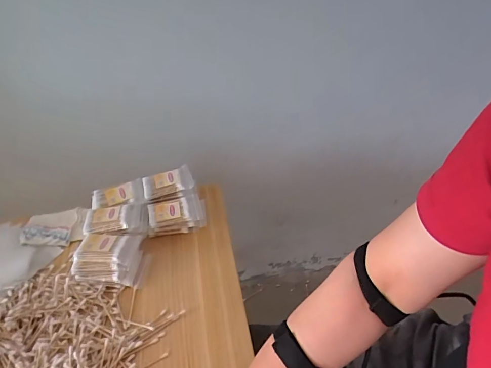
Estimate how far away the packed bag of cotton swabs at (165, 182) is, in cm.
64.0
